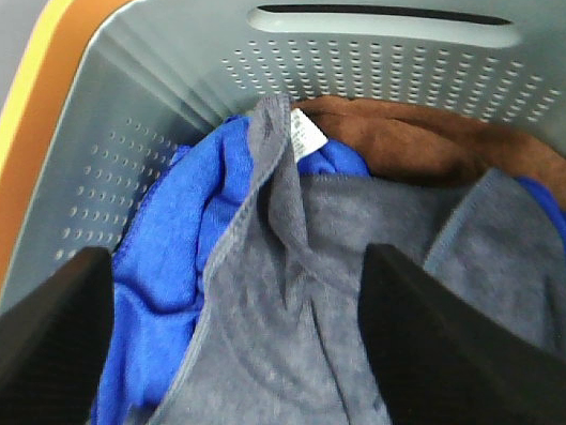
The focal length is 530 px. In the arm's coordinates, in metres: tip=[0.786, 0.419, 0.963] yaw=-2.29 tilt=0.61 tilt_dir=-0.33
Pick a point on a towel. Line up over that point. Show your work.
Towel: pixel (322, 264)
Going straight down, the gripper lands at: (299, 266)
Gap right in the picture ≈ 0.010 m
Gap up in the picture ≈ 0.001 m
Picture right, in the arm's axes = (cos(yaw), sin(yaw)) = (cos(-2.29), sin(-2.29)) = (-0.659, -0.752)
Picture up, in the arm's axes = (-sin(yaw), cos(yaw)) = (0.752, -0.659)
Move = gap right * picture right + gap up * picture up = 0.010 * (-0.659, -0.752) + 0.001 * (0.752, -0.659) = (-0.006, -0.008) m
New position = tip + move = (0.786, 0.419) + (-0.006, -0.008) = (0.780, 0.411) m
Distance to move = sqrt((-0.006)^2 + (-0.008)^2) = 0.010 m
Lined up before the move (within 0.02 m)? 0.010 < 0.02, so yes
